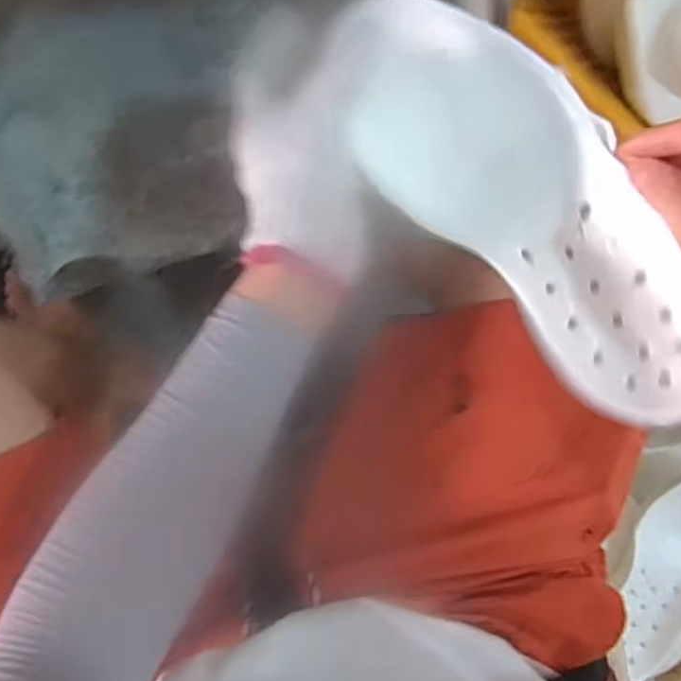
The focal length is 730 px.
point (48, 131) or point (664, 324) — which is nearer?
point (664, 324)

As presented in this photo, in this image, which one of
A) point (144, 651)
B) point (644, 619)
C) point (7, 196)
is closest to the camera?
point (144, 651)

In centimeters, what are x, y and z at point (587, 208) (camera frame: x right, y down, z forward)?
(14.4, -7.6, 42.3)

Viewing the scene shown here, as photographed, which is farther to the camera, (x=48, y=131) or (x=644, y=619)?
(x=644, y=619)

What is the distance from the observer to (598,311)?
0.427 m

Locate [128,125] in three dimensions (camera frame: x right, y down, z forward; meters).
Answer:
(-0.202, -0.205, 0.705)

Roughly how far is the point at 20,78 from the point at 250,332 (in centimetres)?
43.5

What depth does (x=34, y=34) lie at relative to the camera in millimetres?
668

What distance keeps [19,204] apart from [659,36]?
0.585m

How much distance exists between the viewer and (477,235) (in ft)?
1.404

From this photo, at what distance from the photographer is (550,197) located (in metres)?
0.423

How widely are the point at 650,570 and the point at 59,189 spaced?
0.735 meters

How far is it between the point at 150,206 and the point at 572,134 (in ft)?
1.371

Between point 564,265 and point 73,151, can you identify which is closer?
point 564,265

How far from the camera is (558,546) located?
1.699 feet

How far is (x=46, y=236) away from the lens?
0.646m

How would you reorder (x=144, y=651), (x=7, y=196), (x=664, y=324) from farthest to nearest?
(x=7, y=196)
(x=664, y=324)
(x=144, y=651)

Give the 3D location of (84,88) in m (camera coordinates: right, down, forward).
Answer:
(-0.239, -0.236, 0.694)

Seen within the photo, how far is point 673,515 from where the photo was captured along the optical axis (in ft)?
2.543

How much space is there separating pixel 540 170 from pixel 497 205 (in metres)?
0.031

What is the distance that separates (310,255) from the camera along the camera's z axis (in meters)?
0.380

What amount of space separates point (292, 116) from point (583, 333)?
0.678 feet

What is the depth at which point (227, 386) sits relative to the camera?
379 mm
